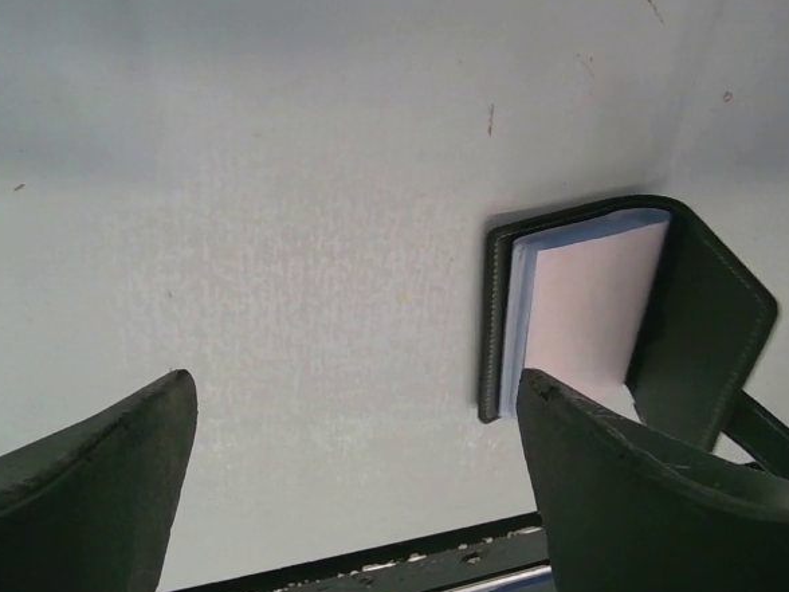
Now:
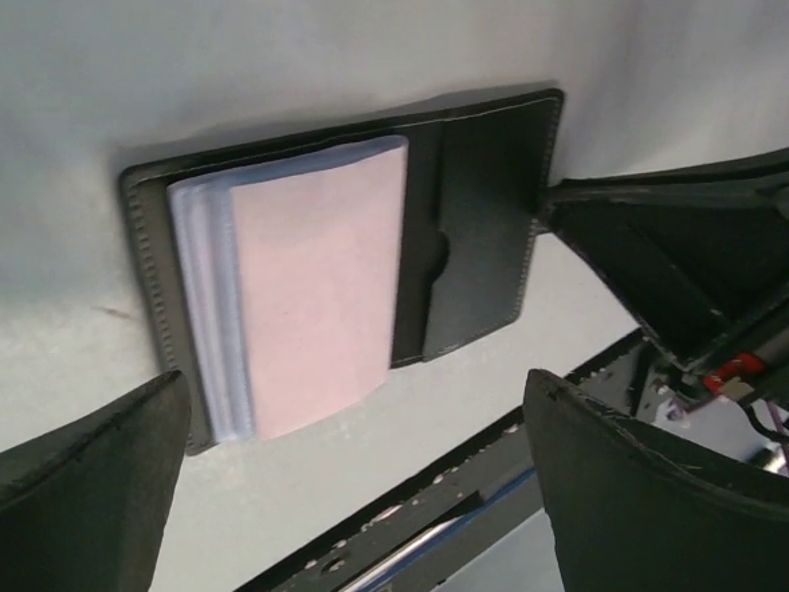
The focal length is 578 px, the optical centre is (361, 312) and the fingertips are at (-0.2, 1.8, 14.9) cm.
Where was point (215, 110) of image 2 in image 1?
[550, 190]
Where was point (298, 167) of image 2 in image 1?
[587, 233]
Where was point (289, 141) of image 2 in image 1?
[589, 207]
